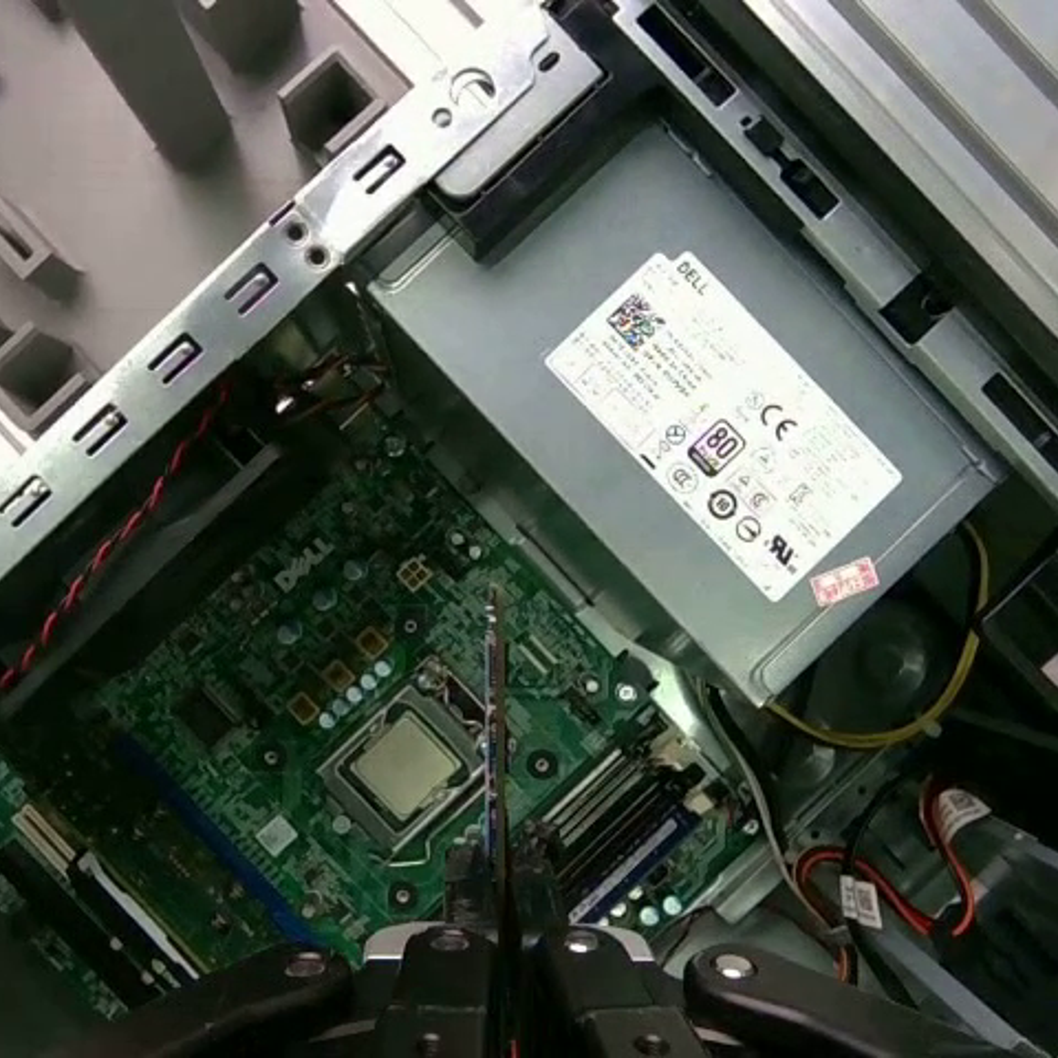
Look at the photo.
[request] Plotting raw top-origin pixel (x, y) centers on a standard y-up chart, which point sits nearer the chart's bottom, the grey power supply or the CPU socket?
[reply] the grey power supply
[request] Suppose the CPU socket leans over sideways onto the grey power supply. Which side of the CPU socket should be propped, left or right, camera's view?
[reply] right
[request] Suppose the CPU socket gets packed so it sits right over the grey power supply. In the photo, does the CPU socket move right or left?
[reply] right
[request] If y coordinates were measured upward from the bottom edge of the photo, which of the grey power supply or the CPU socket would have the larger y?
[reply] the grey power supply
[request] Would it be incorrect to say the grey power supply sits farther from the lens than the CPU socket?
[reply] yes
